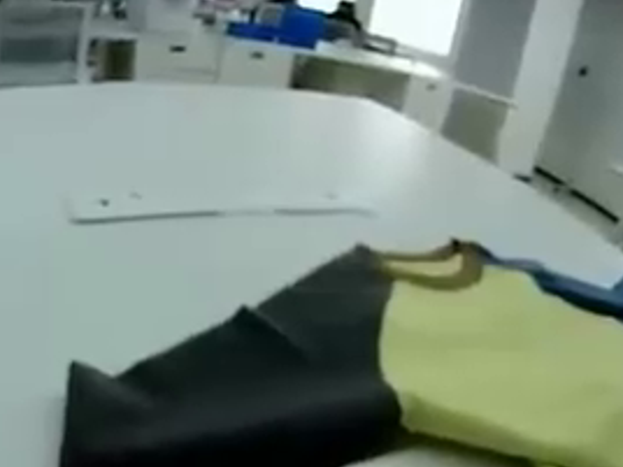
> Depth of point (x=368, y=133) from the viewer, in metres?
0.824
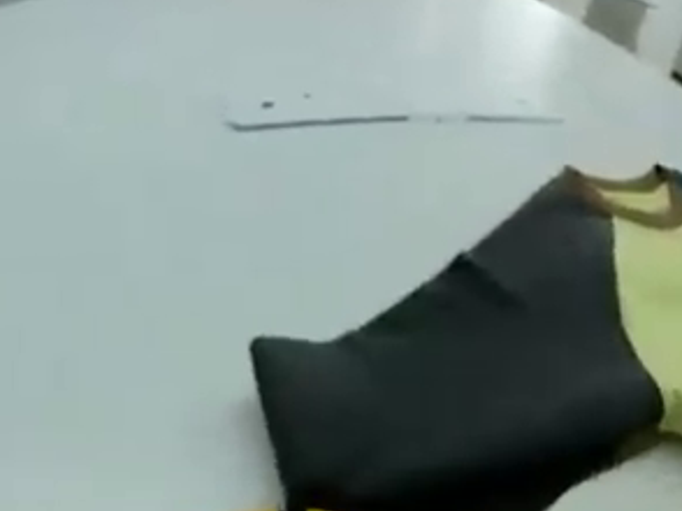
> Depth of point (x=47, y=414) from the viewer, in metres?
0.149
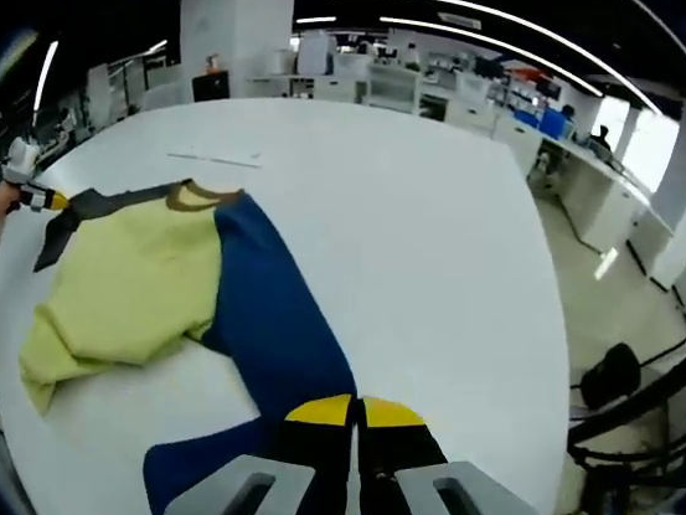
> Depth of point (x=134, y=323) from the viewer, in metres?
0.153
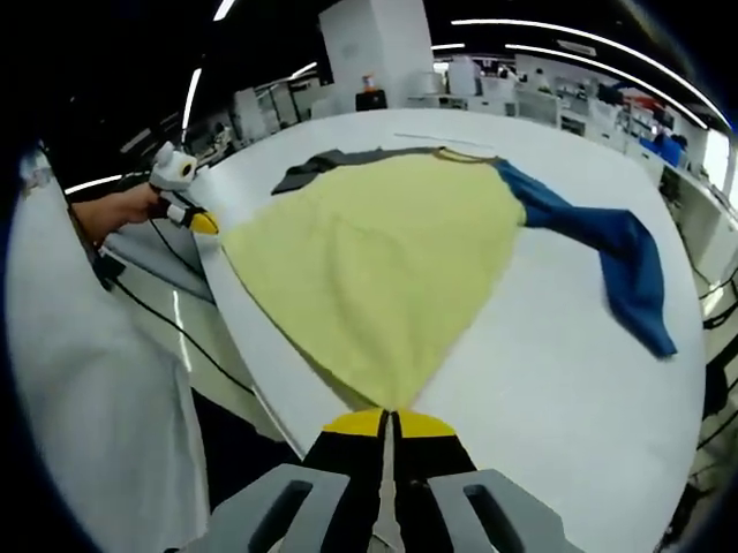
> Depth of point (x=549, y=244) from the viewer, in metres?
0.198
